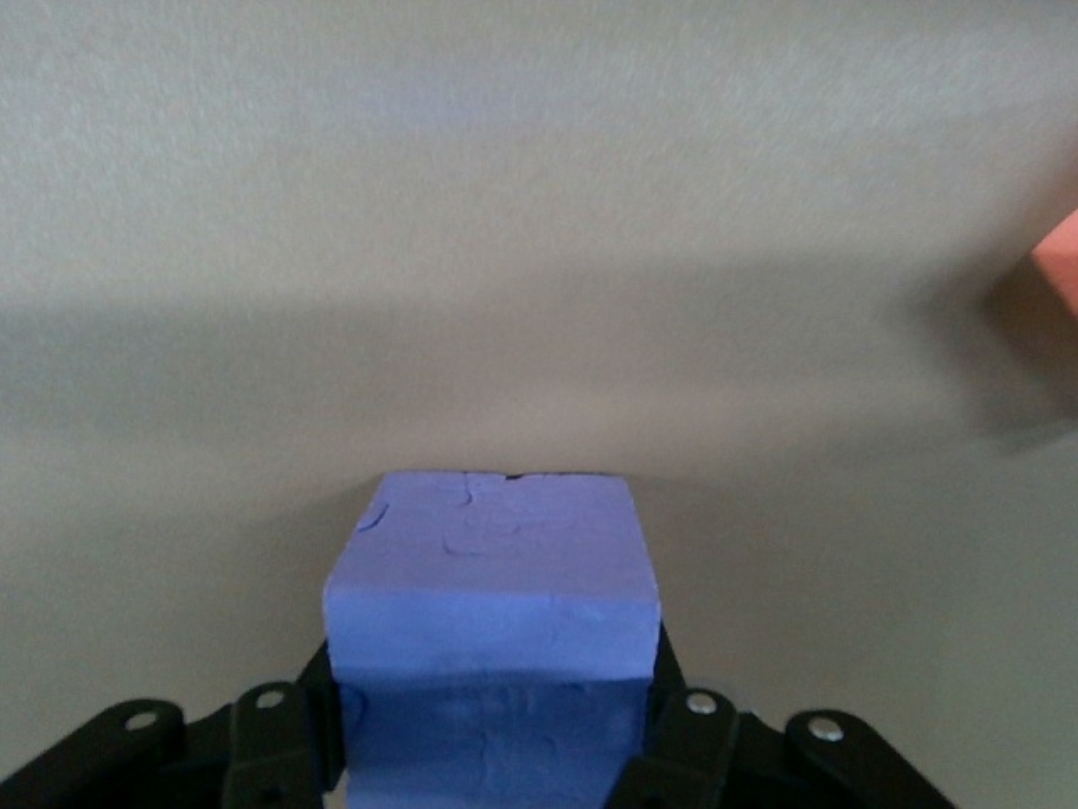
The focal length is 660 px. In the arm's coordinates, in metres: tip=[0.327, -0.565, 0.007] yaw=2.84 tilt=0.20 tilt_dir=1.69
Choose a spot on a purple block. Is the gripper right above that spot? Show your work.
Purple block: at (492, 599)
Spot straight below the gripper: (503, 658)
Error right in the image ≈ -0.001 m
Error up in the image ≈ 0.041 m
Image right, in the arm's axes = (cos(yaw), sin(yaw)) = (cos(2.84), sin(2.84)) = (-0.955, 0.297)
Image up, in the arm's axes = (-sin(yaw), cos(yaw)) = (-0.297, -0.955)
Move = error right × image right + error up × image up = -0.001 × (-0.955, 0.297) + 0.041 × (-0.297, -0.955) = (-0.011, -0.039) m
Target = tip + move = (0.327, -0.565) + (-0.011, -0.039) = (0.316, -0.604) m
Distance to move = √((-0.011)² + (-0.039)²) = 0.041 m
Lined up (within 0.02 m)? 0.041 ≥ 0.02, so no
